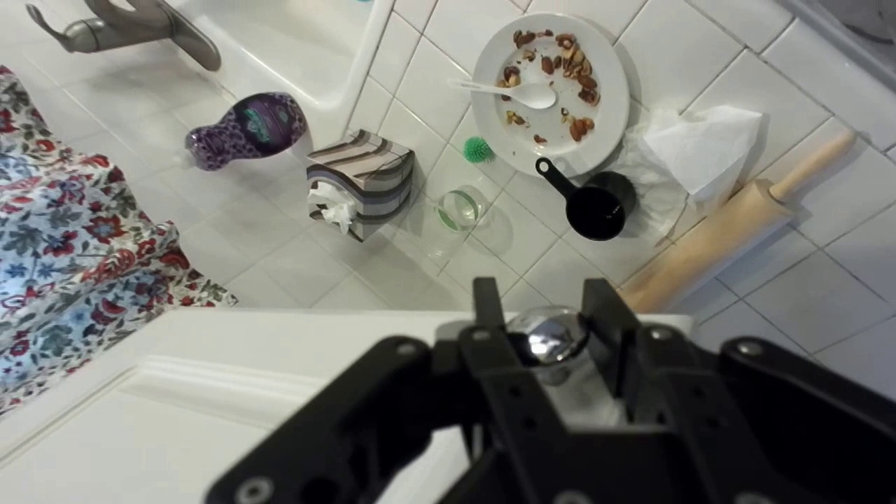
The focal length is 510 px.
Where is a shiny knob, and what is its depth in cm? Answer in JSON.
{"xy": [549, 335], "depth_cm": 18.1}
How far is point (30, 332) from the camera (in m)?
0.577
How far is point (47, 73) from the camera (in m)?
0.865
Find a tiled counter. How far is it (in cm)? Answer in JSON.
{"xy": [683, 55], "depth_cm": 57.1}
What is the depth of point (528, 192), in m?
0.765
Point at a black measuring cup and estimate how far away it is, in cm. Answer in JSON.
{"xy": [595, 213], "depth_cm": 65.3}
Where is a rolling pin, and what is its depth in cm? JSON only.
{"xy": [717, 242], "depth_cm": 60.0}
